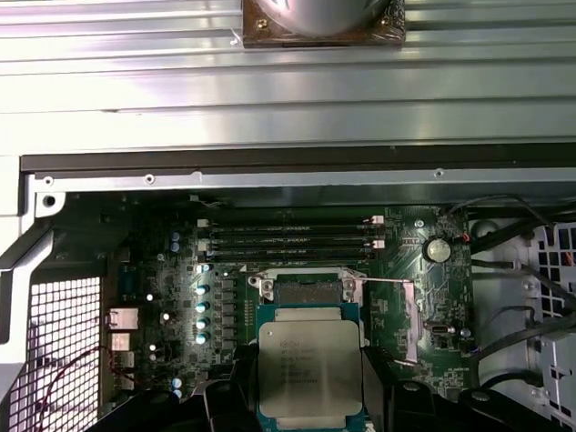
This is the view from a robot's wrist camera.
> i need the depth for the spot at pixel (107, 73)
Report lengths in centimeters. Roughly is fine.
36 cm
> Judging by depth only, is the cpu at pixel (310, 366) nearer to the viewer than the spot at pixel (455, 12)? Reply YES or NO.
YES
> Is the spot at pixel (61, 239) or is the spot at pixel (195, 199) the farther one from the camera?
The spot at pixel (195, 199)
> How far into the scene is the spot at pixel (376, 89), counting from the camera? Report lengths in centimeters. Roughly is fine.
35 cm
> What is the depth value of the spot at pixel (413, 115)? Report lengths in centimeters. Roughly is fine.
34 cm
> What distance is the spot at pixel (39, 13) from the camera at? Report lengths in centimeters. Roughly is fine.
37 cm
